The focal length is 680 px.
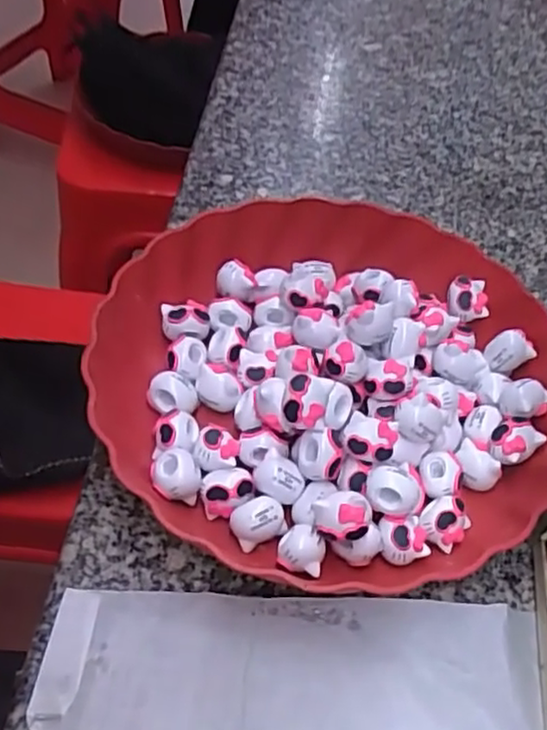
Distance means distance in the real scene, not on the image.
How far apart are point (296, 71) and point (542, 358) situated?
0.407 m

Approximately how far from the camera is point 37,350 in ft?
2.333

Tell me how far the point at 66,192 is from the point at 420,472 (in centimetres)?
81.4

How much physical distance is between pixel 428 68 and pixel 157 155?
411mm

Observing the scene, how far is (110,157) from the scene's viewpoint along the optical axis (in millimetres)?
1008

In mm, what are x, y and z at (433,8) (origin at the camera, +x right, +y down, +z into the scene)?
(187, -400, 834)

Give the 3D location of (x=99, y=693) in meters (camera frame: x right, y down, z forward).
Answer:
(-0.073, 0.139, 0.274)

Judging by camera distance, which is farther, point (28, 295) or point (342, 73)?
point (28, 295)

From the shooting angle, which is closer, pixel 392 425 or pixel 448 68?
pixel 392 425

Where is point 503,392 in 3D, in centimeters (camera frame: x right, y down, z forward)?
(12.7, 1.7, 36.8)

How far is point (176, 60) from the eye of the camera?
106.6 centimetres

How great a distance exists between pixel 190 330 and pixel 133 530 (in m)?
0.118

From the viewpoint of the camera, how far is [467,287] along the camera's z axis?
41.0cm

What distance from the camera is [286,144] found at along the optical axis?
0.577 meters

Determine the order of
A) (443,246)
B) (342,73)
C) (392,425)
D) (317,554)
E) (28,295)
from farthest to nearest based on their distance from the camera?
(28,295) > (342,73) > (443,246) > (392,425) > (317,554)

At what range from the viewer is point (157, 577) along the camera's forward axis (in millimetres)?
312

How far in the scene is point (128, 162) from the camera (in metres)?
1.008

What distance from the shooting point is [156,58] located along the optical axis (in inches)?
42.56

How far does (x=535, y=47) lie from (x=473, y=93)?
0.552 ft

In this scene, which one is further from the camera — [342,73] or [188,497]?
[342,73]

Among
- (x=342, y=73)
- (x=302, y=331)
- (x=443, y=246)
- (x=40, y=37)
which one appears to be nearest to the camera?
(x=302, y=331)

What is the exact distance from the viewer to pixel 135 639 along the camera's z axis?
28.9 centimetres

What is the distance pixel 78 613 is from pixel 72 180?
0.798m
